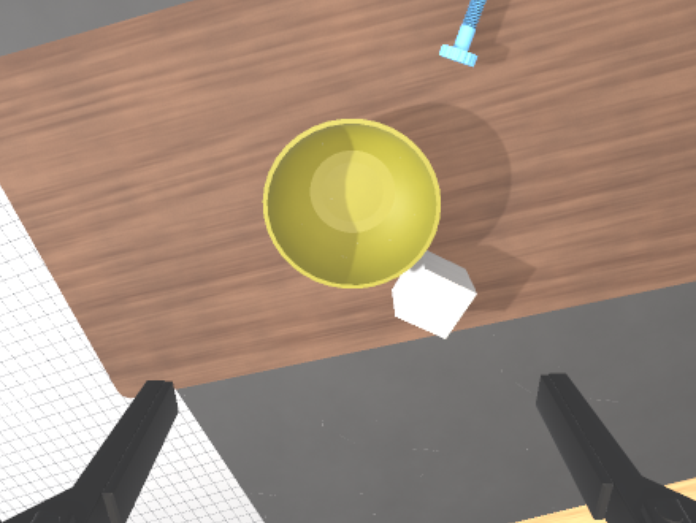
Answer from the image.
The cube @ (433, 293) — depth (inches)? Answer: 13.5 inches
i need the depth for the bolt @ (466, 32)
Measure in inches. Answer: 11.7 inches
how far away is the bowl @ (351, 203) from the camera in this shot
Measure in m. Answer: 0.357 metres
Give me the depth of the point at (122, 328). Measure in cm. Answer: 41.2 centimetres
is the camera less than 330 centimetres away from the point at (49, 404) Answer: yes
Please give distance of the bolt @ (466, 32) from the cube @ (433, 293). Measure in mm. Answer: 173 millimetres
